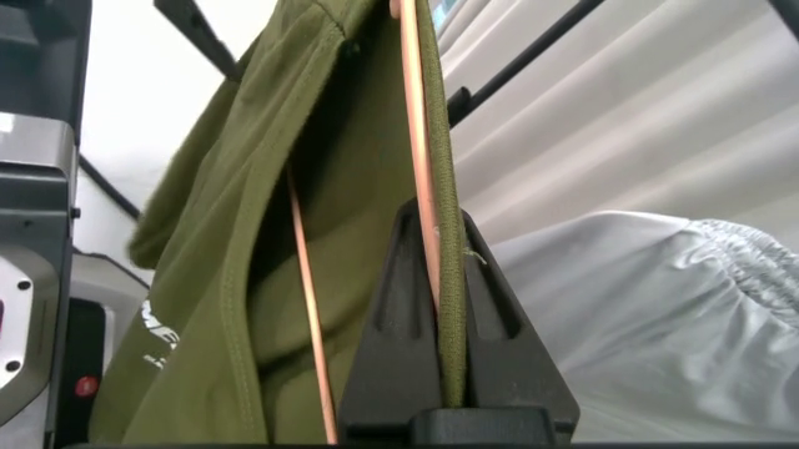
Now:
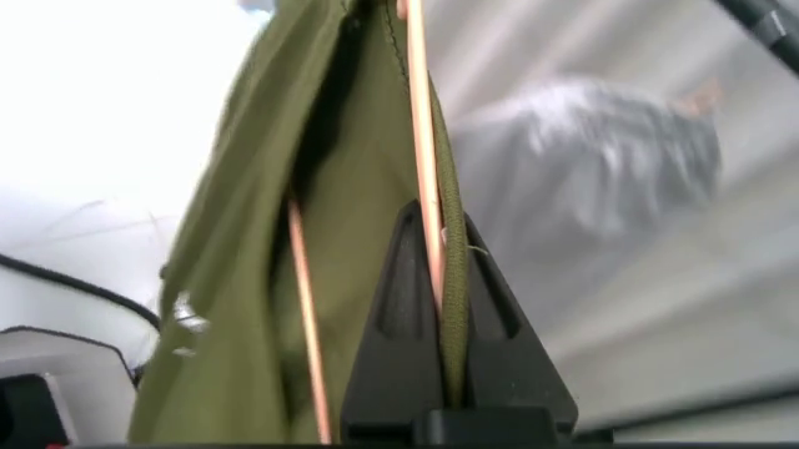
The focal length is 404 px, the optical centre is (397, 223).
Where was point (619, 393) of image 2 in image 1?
out of view
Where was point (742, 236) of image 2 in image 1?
out of view
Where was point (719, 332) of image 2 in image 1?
out of view
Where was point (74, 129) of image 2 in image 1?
[200, 91]
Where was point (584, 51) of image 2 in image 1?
[705, 183]
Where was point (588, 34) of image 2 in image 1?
[715, 168]
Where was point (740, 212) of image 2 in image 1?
out of view
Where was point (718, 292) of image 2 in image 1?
out of view
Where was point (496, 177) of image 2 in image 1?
[608, 291]
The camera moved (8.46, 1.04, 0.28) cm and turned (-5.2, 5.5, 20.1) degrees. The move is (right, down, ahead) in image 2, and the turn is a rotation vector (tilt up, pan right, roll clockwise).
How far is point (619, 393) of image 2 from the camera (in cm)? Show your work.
Match in image 1: out of view, so can't triangulate
Depth by eye ≈ 109.6 cm
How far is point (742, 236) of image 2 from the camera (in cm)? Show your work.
Match in image 1: out of view, so can't triangulate
Depth by eye ≈ 80.1 cm
